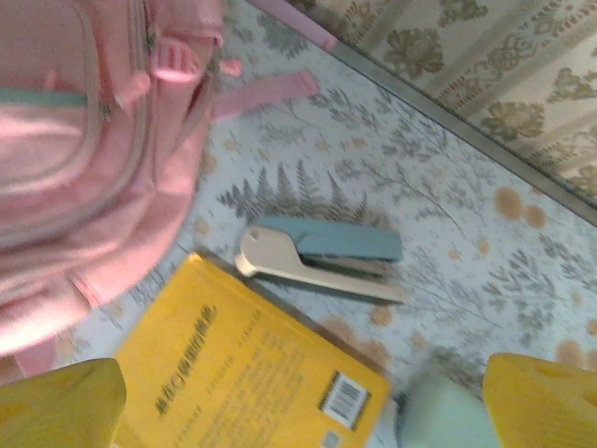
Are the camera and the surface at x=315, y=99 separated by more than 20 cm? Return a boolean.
true
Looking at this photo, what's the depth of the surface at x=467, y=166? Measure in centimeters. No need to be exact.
44 cm
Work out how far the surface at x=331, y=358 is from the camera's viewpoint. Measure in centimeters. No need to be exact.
33 cm
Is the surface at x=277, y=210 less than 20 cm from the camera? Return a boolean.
false
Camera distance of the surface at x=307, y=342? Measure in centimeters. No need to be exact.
33 cm
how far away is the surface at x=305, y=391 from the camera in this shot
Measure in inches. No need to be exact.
12 in
